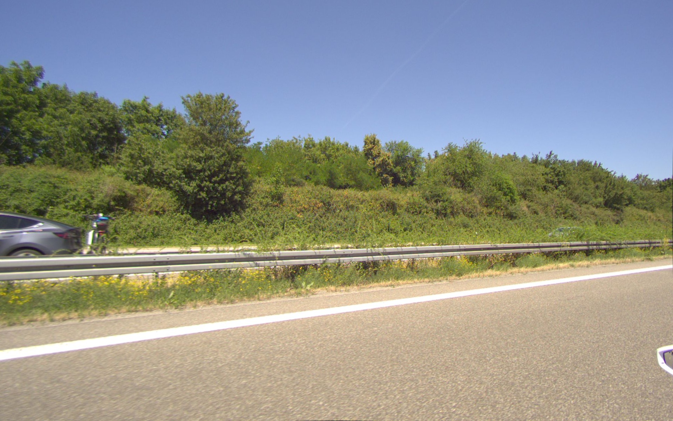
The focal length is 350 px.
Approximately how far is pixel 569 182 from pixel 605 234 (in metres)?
54.0

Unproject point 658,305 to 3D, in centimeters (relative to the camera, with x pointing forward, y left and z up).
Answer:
(608, -562, -156)

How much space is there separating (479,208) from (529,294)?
4250 cm

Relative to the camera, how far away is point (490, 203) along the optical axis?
4732 centimetres

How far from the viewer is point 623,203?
74484mm

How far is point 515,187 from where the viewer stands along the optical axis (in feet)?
187

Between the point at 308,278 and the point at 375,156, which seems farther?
the point at 375,156

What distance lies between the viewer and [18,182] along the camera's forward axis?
2331 cm

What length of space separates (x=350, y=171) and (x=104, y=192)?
25.5m

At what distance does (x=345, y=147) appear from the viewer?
2164 inches

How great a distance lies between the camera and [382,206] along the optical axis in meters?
39.2

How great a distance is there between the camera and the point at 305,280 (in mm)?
7478

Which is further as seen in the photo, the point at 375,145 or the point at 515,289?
the point at 375,145

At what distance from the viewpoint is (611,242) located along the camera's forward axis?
15.1 m

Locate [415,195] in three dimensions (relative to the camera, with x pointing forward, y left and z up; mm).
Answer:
(41006, -9044, 2005)

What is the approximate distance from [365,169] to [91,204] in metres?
30.3

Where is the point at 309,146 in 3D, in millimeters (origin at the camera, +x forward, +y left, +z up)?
(47712, 4100, 8816)

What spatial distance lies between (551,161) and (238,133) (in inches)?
2333

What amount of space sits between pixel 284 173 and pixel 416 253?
91.3ft

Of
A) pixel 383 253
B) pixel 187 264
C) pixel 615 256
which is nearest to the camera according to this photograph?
pixel 187 264

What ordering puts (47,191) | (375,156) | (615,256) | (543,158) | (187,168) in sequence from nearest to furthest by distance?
(615,256) → (47,191) → (187,168) → (375,156) → (543,158)

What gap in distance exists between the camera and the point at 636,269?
10405 millimetres

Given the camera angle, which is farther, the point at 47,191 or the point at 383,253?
the point at 47,191
